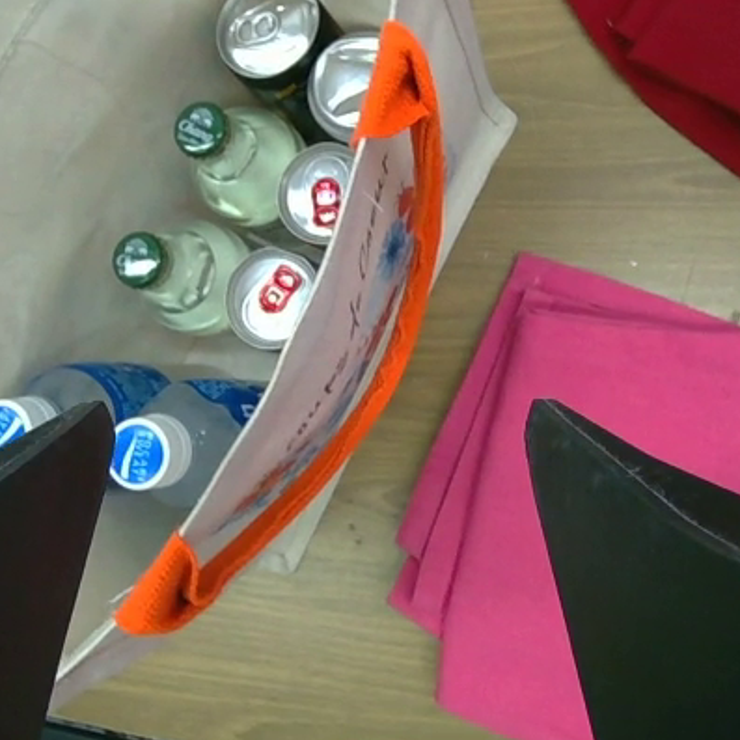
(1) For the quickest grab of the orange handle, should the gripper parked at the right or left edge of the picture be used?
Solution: Left
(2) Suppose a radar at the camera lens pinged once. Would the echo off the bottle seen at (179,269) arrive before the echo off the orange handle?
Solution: No
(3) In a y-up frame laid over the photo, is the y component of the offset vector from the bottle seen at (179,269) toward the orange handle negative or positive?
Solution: Negative
